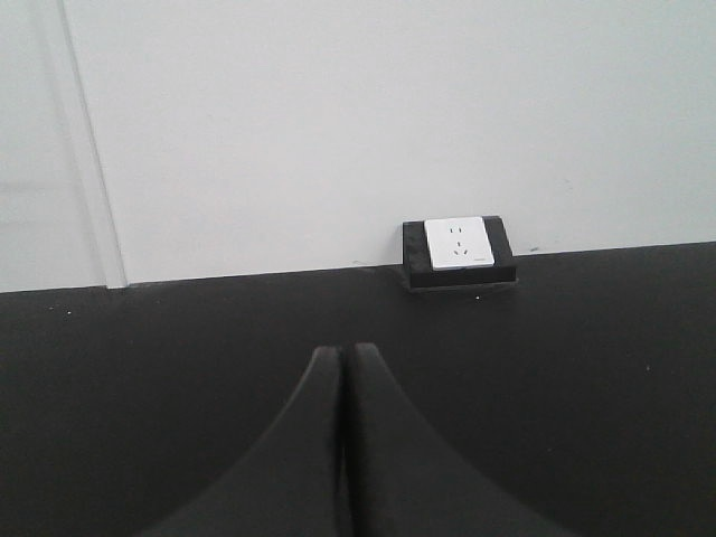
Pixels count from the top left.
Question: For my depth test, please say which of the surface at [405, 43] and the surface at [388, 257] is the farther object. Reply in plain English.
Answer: Comparing the surface at [388, 257] and the surface at [405, 43], the more distant object is the surface at [388, 257].

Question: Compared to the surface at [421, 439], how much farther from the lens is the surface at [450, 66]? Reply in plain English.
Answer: Measured from the camera, the surface at [450, 66] sits behind the surface at [421, 439] by 661 mm.

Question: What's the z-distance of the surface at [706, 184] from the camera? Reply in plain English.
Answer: The surface at [706, 184] sits 820 mm from the camera.

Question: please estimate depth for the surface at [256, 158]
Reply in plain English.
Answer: The camera sees the surface at [256, 158] at a depth of 776 mm.

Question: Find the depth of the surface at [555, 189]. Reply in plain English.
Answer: From where the picture was taken, the surface at [555, 189] is about 812 mm away.

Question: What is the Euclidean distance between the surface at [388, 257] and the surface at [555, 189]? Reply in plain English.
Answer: Straight-line distance, the surface at [388, 257] to the surface at [555, 189]: 266 mm.

